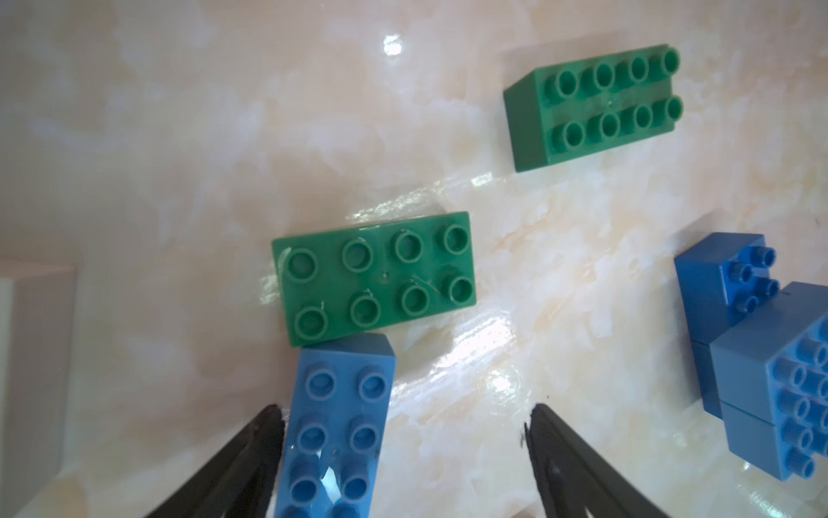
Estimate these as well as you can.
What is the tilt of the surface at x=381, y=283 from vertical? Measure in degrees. 89 degrees
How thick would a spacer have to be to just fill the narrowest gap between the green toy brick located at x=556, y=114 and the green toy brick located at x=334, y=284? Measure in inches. 1.4 inches
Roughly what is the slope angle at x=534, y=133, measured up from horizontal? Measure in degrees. 85 degrees
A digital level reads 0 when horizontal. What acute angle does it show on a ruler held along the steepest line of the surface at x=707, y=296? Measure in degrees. 89 degrees
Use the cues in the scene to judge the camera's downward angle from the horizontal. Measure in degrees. 72 degrees
